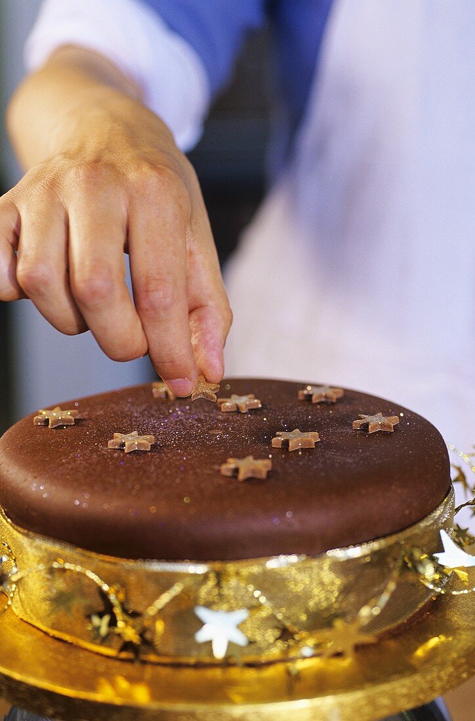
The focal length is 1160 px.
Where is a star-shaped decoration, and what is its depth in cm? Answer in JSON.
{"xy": [343, 638], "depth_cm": 49.8}
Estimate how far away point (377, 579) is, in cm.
51.9
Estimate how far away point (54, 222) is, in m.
0.548
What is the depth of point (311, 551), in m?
0.501
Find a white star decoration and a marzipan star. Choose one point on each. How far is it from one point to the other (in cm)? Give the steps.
White star decoration: pixel (221, 628), depth ≈ 49.7 cm
Marzipan star: pixel (247, 467), depth ≈ 52.0 cm
Difference in the image plane ≈ 6.8 cm
Depth difference = 52.0 - 49.7 = 2.3 cm
Total distance = √(difference in the image plane² + depth difference²) = √(6.8² + 2.3²) = 7.2 cm
